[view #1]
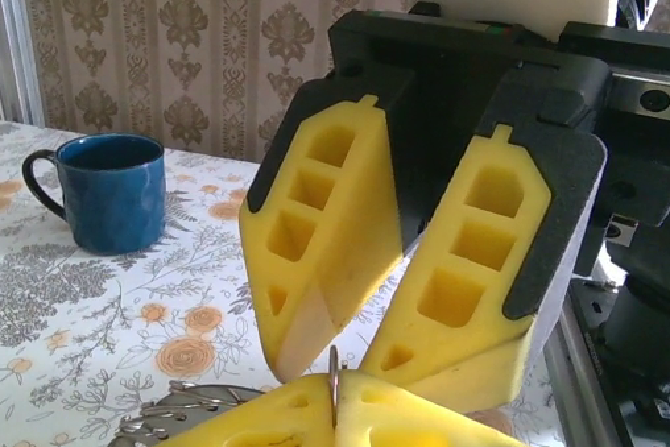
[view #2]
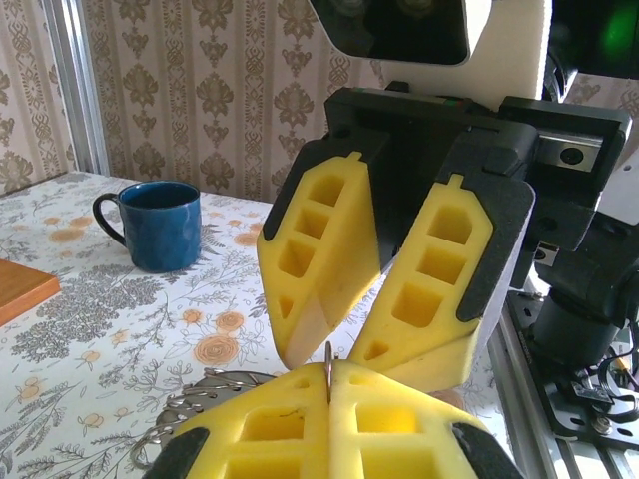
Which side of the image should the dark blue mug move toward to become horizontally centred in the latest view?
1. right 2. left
1.
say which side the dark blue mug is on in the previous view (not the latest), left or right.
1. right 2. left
2.
